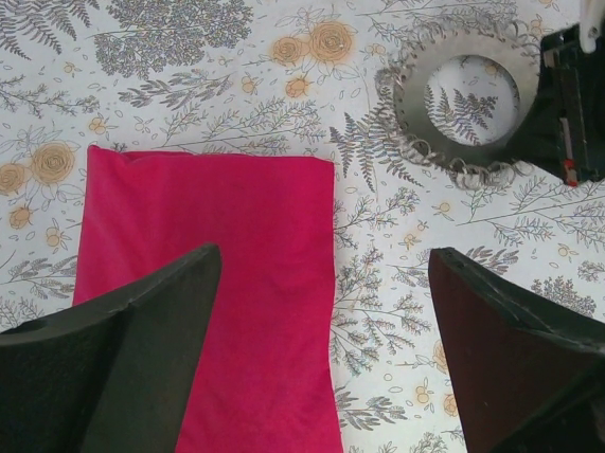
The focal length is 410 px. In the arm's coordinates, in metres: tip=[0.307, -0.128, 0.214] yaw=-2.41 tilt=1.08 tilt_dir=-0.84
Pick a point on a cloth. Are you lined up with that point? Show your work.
Cloth: at (261, 397)
Where the gripper would land if lowered vertically: (326, 273)
Error right in the image ≈ -0.049 m
Error up in the image ≈ -0.094 m
Image right, in the arm's axes = (cos(yaw), sin(yaw)) = (cos(-2.41), sin(-2.41)) = (-0.744, -0.668)
Image up, in the arm's axes = (-sin(yaw), cos(yaw)) = (0.668, -0.744)
Move = error right × image right + error up × image up = -0.049 × (-0.744, -0.668) + (-0.094) × (0.668, -0.744) = (-0.026, 0.103) m
New position = tip + move = (0.307, -0.128) + (-0.026, 0.103) = (0.281, -0.025) m
Length of the move = √((-0.026)² + 0.103²) = 0.106 m
Lined up (within 0.02 m)? 0.106 ≥ 0.02, so no
